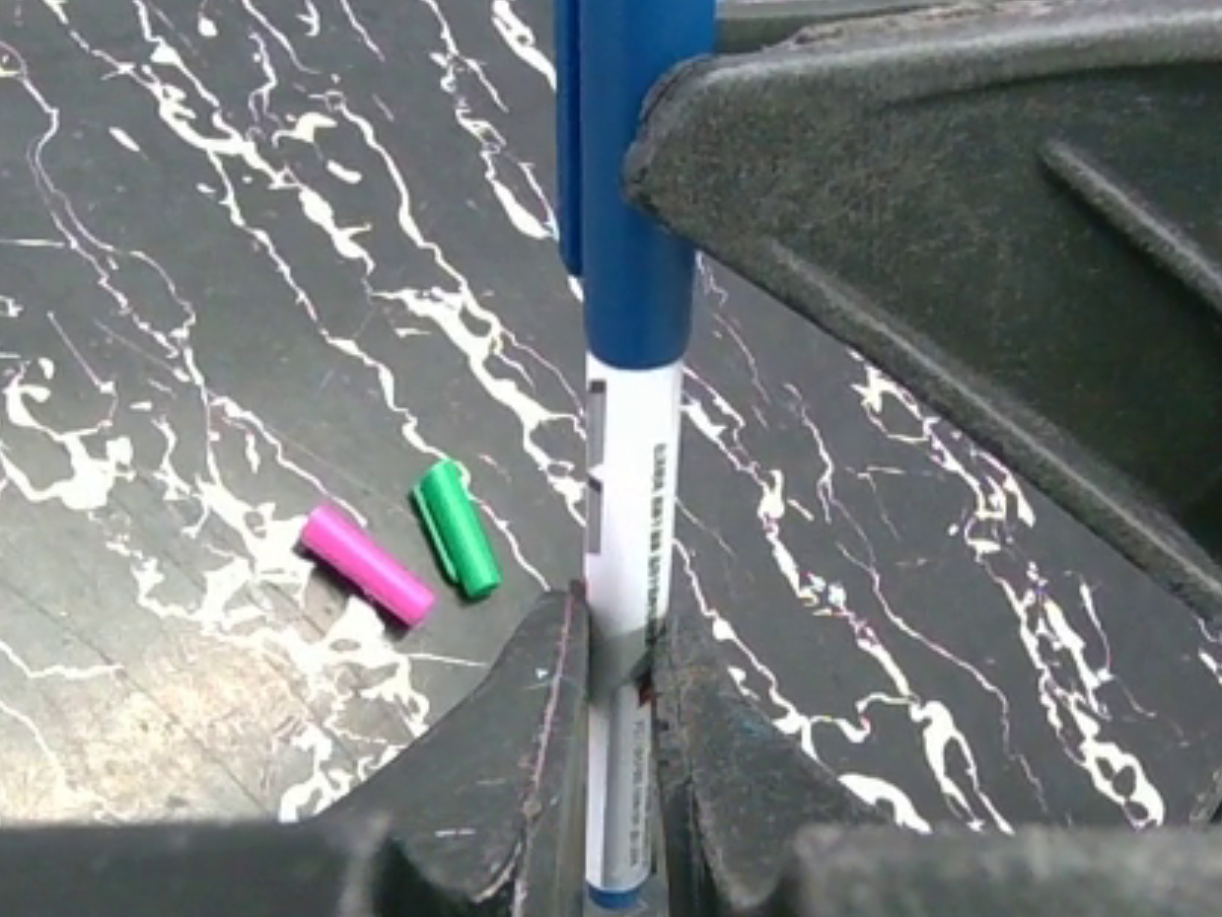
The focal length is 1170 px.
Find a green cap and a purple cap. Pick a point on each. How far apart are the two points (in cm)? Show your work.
Green cap: at (457, 528), depth ≈ 34.5 cm
Purple cap: at (368, 563), depth ≈ 32.4 cm
Difference in the image plane ≈ 2.3 cm
Depth difference = 34.5 - 32.4 = 2.1 cm
Straight-line distance = √(difference in the image plane² + depth difference²) = √(2.3² + 2.1²) = 3.1 cm
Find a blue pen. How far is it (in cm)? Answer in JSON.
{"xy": [634, 504], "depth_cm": 13.0}
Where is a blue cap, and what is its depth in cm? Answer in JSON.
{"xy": [613, 146], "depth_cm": 10.5}
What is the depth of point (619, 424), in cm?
12.6
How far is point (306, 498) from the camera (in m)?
0.337
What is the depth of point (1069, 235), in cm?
10.5
